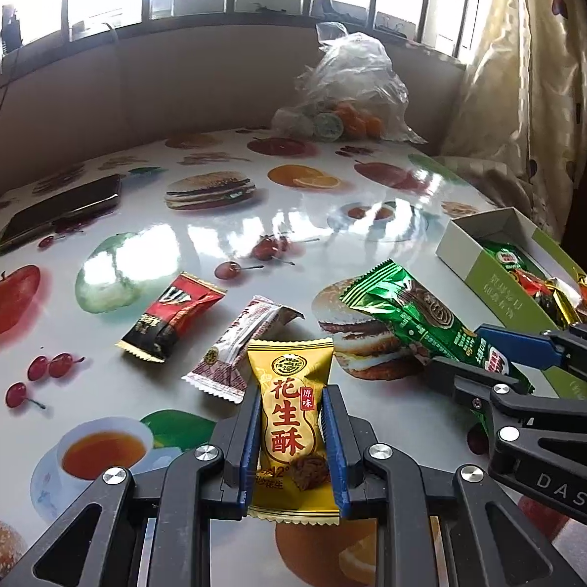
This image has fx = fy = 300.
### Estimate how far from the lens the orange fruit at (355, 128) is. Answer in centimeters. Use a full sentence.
From where the picture was taken, the orange fruit at (355, 128) is about 41.0 centimetres away.

